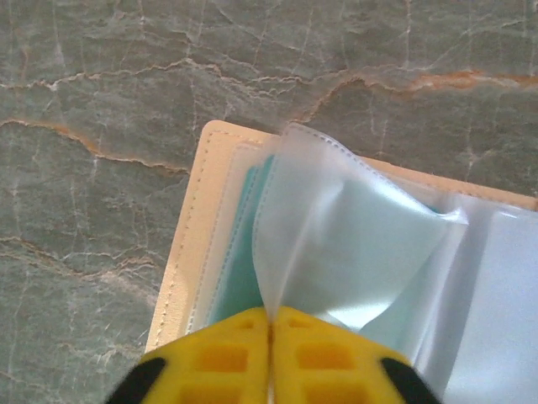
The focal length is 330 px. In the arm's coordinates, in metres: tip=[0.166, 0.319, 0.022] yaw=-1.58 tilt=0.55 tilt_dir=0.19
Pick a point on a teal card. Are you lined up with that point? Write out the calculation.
Teal card: pixel (239, 261)
Spot straight below the gripper: (276, 315)
Gap right in the picture ≈ -0.012 m
Gap up in the picture ≈ 0.017 m
Picture right, in the arm's axes = (cos(yaw), sin(yaw)) = (cos(-1.58), sin(-1.58)) = (-0.009, -1.000)
Picture up, in the arm's axes = (-sin(yaw), cos(yaw)) = (1.000, -0.009)
Move = gap right · picture right + gap up · picture up = -0.012 · (-0.009, -1.000) + 0.017 · (1.000, -0.009) = (0.017, 0.012) m
Goal = tip + move = (0.166, 0.319) + (0.017, 0.012) = (0.183, 0.331) m
Distance to move = √(0.017² + 0.012²) = 0.021 m
Lined up (within 0.02 m)? 0.021 ≥ 0.02, so no
